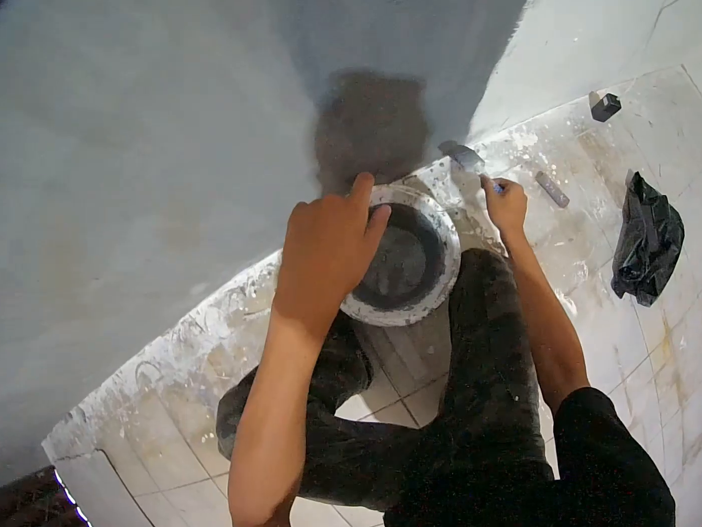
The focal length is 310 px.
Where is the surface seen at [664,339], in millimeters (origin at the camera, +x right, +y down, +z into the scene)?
(1043, 246, 601)

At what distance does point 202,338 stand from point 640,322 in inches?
54.61

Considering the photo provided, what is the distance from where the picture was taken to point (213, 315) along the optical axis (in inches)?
33.94

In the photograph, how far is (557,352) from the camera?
345mm

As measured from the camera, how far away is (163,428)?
827 millimetres

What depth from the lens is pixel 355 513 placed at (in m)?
0.738

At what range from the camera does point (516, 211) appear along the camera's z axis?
47.1 centimetres

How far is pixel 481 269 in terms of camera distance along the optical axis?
561 mm

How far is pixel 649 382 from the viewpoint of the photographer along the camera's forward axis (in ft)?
1.974

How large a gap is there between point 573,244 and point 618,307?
26.0 centimetres

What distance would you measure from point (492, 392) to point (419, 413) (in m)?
0.340

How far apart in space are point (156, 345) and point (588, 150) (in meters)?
1.526

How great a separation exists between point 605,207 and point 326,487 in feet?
3.302

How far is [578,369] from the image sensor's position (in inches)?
12.65

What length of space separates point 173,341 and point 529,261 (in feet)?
3.287

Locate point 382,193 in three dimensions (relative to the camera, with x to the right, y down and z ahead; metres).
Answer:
(0.063, -0.146, 0.630)

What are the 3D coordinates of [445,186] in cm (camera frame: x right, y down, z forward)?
(24.9, -21.1, 78.8)

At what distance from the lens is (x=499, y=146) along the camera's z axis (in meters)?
0.766
